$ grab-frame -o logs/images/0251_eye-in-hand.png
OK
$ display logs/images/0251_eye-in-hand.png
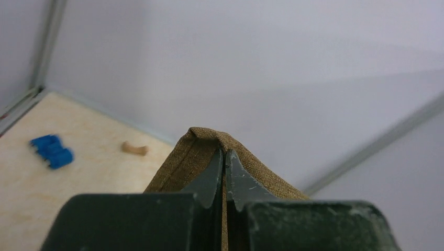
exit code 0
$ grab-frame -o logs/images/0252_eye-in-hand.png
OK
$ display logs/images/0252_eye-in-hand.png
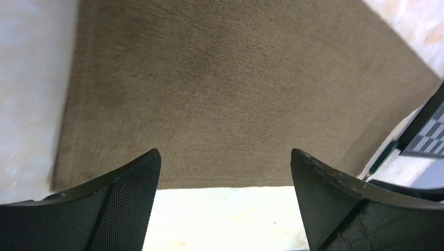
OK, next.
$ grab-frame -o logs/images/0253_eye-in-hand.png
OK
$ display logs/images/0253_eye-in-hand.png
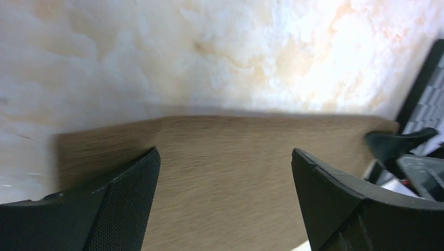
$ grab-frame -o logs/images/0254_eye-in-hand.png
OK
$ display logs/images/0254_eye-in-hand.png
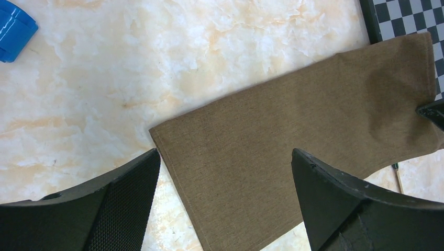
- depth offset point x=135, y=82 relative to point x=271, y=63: -0.073 m
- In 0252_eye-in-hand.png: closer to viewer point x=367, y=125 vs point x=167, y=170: point x=167, y=170
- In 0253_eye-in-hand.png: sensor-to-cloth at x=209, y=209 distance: 0.209 m
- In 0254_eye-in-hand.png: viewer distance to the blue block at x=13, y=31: 0.224 m
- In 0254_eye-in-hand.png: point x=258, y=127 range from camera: 0.351 m
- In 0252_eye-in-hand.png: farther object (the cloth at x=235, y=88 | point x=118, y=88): the cloth at x=235, y=88
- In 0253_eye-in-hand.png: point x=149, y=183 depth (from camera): 0.127 m
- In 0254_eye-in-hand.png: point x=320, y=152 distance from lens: 0.394 m
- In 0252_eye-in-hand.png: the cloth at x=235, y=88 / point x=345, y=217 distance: 0.147 m
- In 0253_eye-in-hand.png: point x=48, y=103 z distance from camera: 0.108 m
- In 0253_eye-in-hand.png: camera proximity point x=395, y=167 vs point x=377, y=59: point x=377, y=59
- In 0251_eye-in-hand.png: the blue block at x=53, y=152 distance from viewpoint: 0.545 m
